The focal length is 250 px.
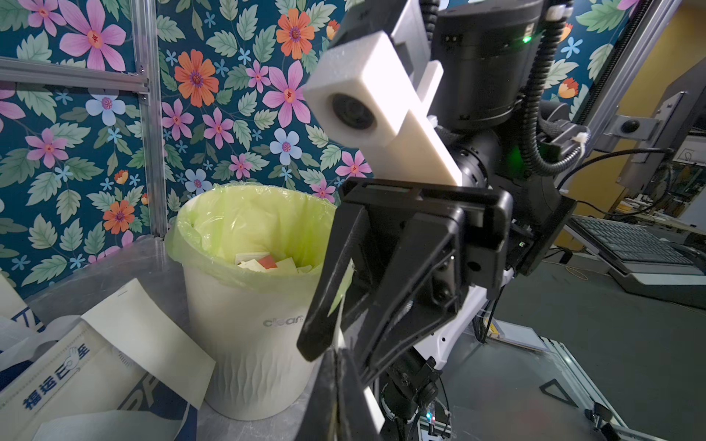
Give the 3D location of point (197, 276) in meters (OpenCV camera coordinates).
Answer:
(-0.171, 0.060, 0.293)

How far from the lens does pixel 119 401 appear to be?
9.47 inches

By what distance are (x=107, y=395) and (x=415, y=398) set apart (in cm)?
39.4

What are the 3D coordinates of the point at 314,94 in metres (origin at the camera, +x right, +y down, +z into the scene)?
(-0.011, -0.049, 0.101)

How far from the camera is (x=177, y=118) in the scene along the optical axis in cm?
67.6

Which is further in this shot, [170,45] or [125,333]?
[170,45]

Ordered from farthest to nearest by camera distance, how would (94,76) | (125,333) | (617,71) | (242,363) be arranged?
(94,76) → (617,71) → (242,363) → (125,333)

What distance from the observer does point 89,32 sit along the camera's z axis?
507 millimetres

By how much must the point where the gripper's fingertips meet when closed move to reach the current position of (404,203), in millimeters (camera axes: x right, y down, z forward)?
(35, -60, 41)

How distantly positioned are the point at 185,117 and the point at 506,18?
764 mm

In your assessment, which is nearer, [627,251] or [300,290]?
[300,290]

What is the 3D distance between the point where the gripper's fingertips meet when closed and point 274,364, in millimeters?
302

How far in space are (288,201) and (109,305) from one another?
29.7 cm

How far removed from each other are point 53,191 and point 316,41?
63.7 centimetres

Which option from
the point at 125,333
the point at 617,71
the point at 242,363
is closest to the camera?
the point at 125,333

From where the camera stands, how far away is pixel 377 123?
3.93 inches

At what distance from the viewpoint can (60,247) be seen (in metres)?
0.55

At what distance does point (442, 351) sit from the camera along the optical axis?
395 millimetres

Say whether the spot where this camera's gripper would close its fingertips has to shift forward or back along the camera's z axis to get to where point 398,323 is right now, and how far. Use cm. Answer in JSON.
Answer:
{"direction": "forward", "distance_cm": 4.1}

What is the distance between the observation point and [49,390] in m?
0.20

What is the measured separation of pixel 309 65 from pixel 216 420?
2.248 ft

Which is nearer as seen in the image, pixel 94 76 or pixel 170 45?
pixel 94 76

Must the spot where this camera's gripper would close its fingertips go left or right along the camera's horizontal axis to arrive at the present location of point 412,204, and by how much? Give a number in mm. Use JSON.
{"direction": "right", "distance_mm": 39}

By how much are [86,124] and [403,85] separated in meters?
0.75

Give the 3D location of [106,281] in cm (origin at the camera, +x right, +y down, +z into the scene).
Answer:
(-55.3, 13.1, 58.0)

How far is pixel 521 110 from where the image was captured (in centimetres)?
15.9

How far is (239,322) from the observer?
304mm
